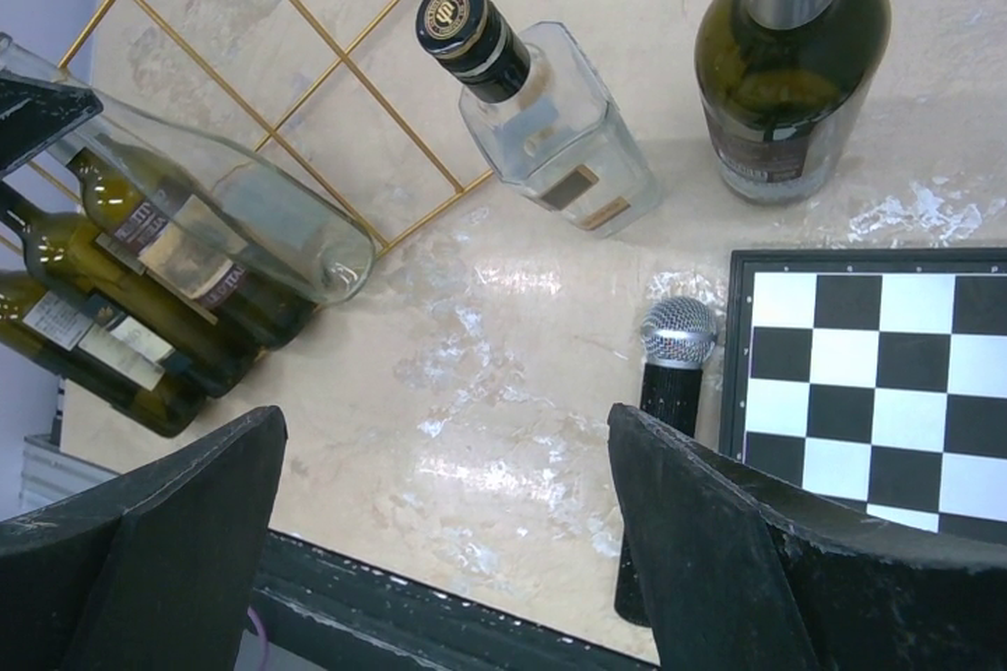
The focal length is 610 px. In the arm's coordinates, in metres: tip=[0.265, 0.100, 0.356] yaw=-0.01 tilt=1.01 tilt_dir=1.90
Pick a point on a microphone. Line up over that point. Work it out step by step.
Microphone: pixel (681, 329)
Going straight down, the gripper lands at: (662, 425)
Error right in the image ≈ 0.023 m
Error up in the image ≈ 0.063 m
Image right, in the arm's axes = (cos(yaw), sin(yaw)) = (cos(-0.01), sin(-0.01)) = (1.000, -0.010)
Image up, in the arm's axes = (-sin(yaw), cos(yaw)) = (0.010, 1.000)
Move = error right * image right + error up * image up = 0.023 * (1.000, -0.010) + 0.063 * (0.010, 1.000) = (0.024, 0.063) m
New position = tip + move = (0.265, 0.100) + (0.024, 0.063) = (0.289, 0.163) m
Distance to move = sqrt(0.024^2 + 0.063^2) = 0.067 m
Lined up before the move (within 0.02 m)? 0.067 >= 0.02, so no
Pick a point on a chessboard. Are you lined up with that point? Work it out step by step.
Chessboard: pixel (874, 406)
Going straight down, the gripper lands at: (662, 425)
Error right in the image ≈ 0.132 m
Error up in the image ≈ 0.012 m
Image right, in the arm's axes = (cos(yaw), sin(yaw)) = (cos(-0.01), sin(-0.01)) = (1.000, -0.010)
Image up, in the arm's axes = (-sin(yaw), cos(yaw)) = (0.010, 1.000)
Move = error right * image right + error up * image up = 0.132 * (1.000, -0.010) + 0.012 * (0.010, 1.000) = (0.132, 0.011) m
New position = tip + move = (0.265, 0.100) + (0.132, 0.011) = (0.397, 0.111) m
Distance to move = sqrt(0.132^2 + 0.011^2) = 0.132 m
Lined up (within 0.02 m)? 0.132 >= 0.02, so no
